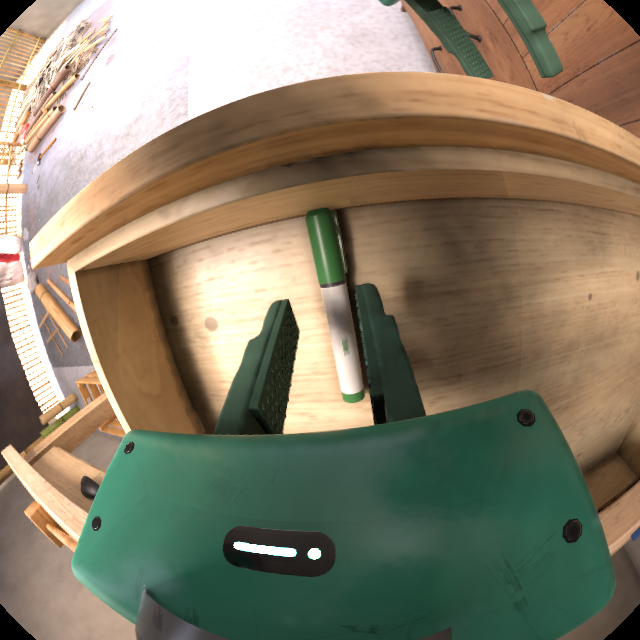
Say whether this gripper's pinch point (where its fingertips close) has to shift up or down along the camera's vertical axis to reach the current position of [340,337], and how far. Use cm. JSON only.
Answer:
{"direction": "down", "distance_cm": 2.4}

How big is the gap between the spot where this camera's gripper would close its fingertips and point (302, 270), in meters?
0.039

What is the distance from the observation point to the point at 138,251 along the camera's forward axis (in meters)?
0.134

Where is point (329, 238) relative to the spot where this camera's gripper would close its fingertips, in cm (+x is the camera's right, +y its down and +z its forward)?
(0.2, -3.7, 0.4)

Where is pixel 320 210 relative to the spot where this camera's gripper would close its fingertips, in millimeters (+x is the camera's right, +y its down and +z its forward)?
(-3, -54, 0)

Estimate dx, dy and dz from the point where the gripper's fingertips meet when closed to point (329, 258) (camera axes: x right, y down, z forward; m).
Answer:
(0.002, -0.025, 0.007)

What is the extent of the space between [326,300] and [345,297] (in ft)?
0.040

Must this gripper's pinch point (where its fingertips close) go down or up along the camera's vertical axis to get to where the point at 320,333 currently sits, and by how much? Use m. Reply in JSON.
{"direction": "down", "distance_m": 0.022}

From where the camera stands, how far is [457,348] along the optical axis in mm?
178

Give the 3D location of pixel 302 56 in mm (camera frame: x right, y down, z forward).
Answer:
(-65, -975, 594)

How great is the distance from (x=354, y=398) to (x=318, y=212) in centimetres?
12.8

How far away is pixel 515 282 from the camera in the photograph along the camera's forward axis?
0.157 metres

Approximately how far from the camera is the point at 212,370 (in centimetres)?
20.7

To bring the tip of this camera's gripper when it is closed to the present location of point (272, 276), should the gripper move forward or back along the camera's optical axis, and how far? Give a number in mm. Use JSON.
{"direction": "forward", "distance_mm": 32}

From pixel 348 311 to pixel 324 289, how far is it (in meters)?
0.021

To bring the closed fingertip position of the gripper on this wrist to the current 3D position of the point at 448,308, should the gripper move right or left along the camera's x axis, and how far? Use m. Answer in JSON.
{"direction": "right", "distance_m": 0.089}

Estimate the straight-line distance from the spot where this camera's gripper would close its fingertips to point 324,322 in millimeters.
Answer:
40

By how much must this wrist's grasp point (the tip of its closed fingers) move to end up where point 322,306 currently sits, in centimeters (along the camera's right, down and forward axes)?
(-0.2, 0.3, 3.4)

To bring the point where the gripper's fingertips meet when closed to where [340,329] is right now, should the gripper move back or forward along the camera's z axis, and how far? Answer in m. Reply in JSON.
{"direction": "forward", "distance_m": 0.020}

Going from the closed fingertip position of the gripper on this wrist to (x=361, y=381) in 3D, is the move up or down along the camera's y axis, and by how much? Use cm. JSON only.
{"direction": "down", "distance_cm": 5.7}
